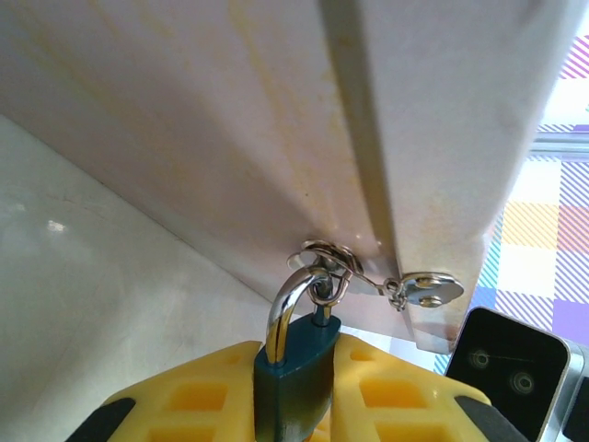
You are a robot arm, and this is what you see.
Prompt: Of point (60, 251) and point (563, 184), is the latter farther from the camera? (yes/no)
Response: Yes

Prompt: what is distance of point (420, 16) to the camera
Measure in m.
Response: 0.032 m

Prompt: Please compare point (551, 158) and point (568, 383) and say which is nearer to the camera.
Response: Point (568, 383)

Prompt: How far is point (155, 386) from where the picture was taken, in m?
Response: 0.067 m

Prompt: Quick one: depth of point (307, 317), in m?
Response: 0.094 m

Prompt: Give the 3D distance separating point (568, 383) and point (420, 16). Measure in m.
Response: 0.150 m

